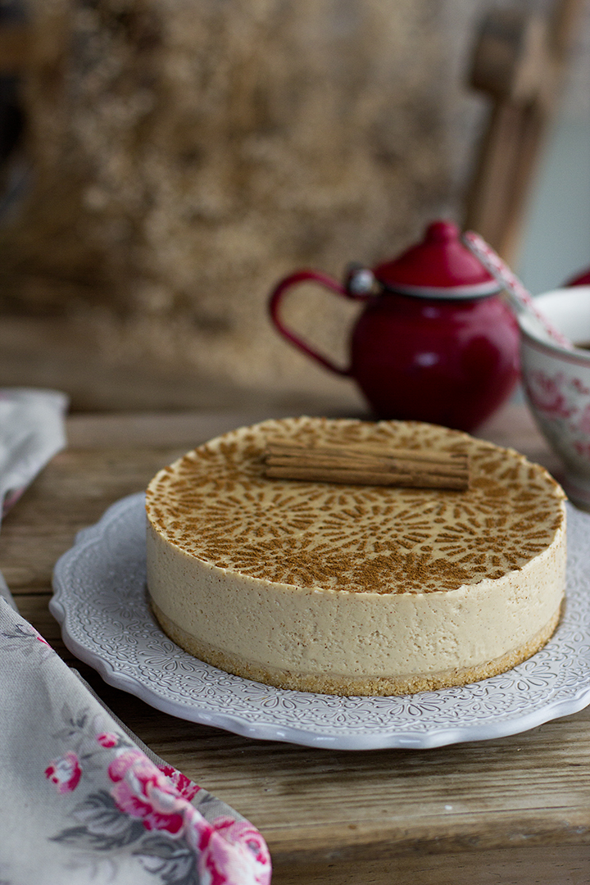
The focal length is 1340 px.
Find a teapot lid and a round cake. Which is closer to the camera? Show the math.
Teapot lid: at (437, 267), depth ≈ 84.8 cm
Round cake: at (356, 562), depth ≈ 60.2 cm
Compare the depths: 60.2 < 84.8
Closer to the camera: round cake
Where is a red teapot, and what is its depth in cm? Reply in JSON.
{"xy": [424, 333], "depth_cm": 84.8}
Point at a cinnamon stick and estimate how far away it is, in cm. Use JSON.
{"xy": [367, 465], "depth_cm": 67.1}
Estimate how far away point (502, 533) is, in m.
0.630
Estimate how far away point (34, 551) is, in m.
0.729
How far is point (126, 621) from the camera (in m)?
0.631
